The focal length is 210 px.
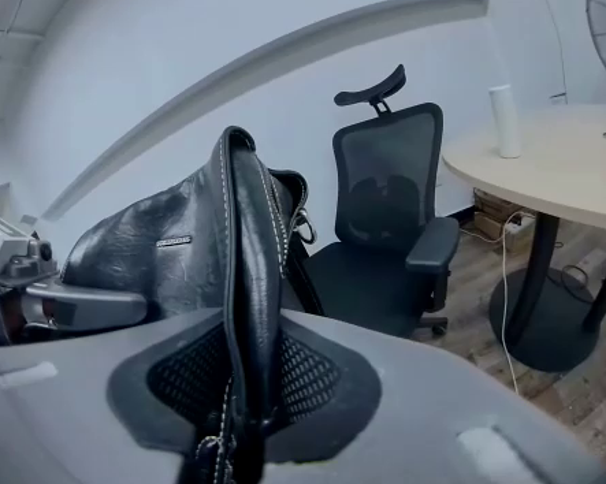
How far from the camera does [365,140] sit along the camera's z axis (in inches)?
34.35

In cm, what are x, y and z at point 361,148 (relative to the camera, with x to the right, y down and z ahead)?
(28.0, -41.2, 88.8)

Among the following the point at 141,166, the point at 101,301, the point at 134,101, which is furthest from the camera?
the point at 141,166

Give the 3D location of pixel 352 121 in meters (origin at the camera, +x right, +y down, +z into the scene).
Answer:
(0.308, -0.673, 1.074)

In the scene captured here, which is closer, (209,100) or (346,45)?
(346,45)

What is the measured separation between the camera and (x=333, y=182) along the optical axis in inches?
49.30

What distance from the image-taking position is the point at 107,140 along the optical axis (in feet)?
2.993

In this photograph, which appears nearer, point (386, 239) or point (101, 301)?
point (101, 301)

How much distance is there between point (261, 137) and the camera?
110.7 cm

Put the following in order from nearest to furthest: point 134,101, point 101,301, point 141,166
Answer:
point 101,301 < point 134,101 < point 141,166

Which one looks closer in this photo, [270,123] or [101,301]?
[101,301]

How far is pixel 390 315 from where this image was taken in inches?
21.93

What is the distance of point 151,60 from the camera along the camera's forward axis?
2.319 ft

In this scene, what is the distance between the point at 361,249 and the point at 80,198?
247.7 cm

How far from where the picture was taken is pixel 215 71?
794mm

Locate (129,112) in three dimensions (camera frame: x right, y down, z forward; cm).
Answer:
(-107.0, -81.2, 84.5)

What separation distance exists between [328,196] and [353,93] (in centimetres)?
62.5

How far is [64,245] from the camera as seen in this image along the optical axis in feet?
5.123

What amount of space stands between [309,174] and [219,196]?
1190 mm

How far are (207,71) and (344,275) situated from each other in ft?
3.914

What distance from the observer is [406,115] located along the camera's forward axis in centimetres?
73.1

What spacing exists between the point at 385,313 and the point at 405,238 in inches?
13.51

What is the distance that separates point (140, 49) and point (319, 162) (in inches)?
52.80
